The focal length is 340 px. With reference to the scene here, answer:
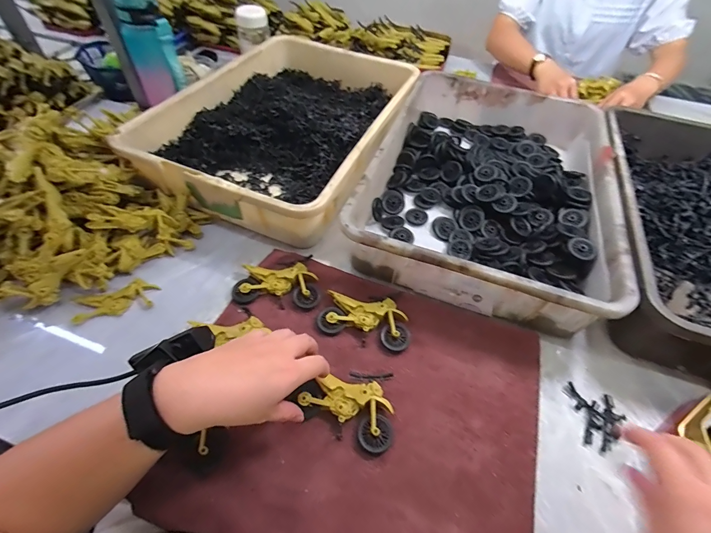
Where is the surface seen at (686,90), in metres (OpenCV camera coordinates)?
(1.138, -0.606, 1.181)

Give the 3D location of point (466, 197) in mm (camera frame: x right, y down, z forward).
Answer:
(185, -116, 575)

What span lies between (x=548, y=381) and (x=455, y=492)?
0.579 ft

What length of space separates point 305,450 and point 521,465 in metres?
0.226

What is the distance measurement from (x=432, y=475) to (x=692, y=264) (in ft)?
1.690

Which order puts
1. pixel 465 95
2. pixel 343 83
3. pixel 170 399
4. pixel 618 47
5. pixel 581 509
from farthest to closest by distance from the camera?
pixel 618 47 → pixel 343 83 → pixel 465 95 → pixel 581 509 → pixel 170 399

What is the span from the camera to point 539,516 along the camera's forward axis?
34.2 cm

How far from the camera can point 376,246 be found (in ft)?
1.404

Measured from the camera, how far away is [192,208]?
54.6 centimetres

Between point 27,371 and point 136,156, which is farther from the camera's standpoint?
point 136,156

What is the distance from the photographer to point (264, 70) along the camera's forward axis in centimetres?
77.5

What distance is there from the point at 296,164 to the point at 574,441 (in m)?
0.573

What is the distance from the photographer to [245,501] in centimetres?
32.6

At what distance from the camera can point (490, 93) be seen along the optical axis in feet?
2.376

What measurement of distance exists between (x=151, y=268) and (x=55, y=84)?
1.576 ft

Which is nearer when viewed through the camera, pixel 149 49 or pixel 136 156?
pixel 136 156

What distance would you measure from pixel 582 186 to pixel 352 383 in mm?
498

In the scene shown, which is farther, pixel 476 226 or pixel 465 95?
pixel 465 95

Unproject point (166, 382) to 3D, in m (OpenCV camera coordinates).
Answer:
(-0.142, 0.087, 0.259)

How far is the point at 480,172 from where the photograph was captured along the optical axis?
1.925 ft

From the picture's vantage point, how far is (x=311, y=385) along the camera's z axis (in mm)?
383

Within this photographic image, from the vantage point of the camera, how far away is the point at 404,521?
0.323 metres

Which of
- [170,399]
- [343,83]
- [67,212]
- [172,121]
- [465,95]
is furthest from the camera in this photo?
[343,83]
